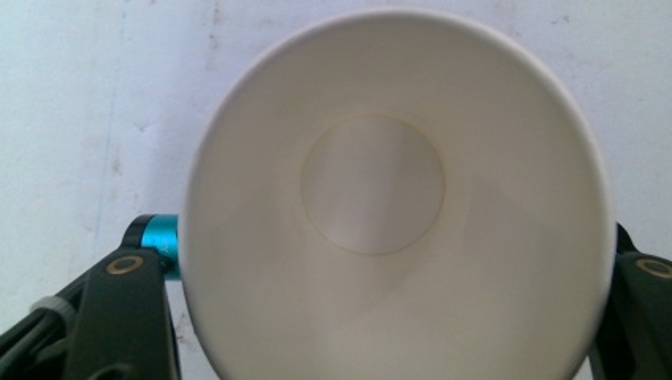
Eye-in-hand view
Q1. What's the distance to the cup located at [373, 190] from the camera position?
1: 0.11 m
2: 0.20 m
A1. 1

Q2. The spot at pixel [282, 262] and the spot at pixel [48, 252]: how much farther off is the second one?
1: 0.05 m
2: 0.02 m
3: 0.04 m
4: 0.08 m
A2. 1

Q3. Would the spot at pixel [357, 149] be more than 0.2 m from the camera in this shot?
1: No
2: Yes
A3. 1

